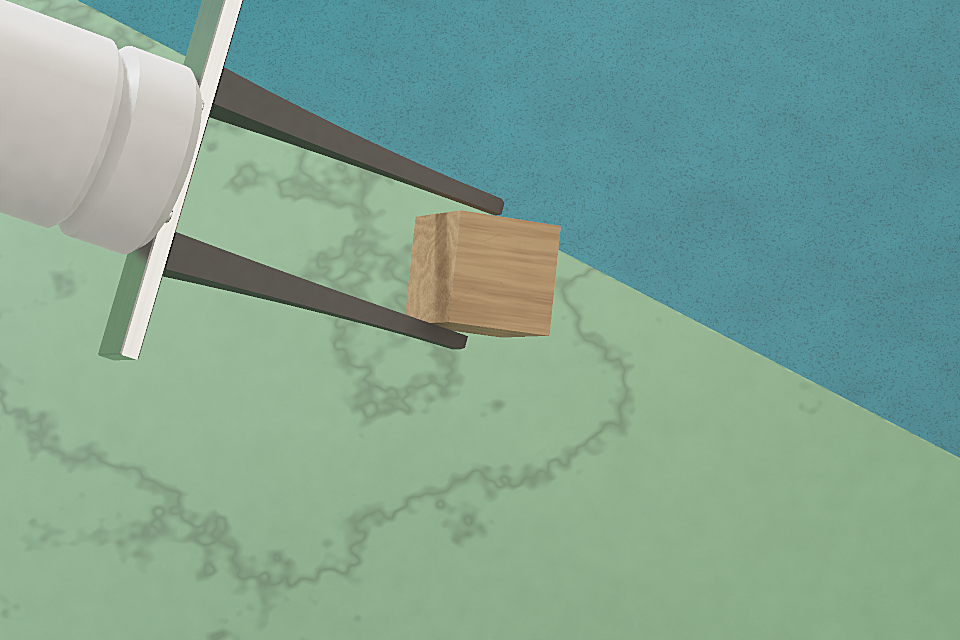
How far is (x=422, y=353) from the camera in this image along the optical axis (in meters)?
1.070

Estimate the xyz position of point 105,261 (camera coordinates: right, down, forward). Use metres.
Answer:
(-0.150, -0.023, 1.102)

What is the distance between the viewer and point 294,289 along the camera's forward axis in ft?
2.783

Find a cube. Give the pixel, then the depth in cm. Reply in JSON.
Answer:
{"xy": [483, 274], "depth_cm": 86.2}

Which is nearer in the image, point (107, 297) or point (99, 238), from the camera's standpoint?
point (99, 238)

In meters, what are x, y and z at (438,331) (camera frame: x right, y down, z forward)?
(-0.013, 0.004, 0.871)

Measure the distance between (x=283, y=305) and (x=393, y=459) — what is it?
85 millimetres

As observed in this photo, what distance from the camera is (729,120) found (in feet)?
6.871

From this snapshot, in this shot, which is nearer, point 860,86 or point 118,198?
point 118,198

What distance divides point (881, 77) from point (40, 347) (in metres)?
1.158

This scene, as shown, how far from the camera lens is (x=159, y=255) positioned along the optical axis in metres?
0.824

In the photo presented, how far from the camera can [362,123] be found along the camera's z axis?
2.105 meters

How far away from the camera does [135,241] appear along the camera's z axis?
820 millimetres

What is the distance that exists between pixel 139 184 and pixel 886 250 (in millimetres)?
1277

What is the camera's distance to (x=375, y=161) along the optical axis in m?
0.862

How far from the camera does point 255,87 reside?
84.0 cm

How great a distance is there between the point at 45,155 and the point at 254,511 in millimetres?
269

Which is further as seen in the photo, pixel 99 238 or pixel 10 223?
pixel 10 223
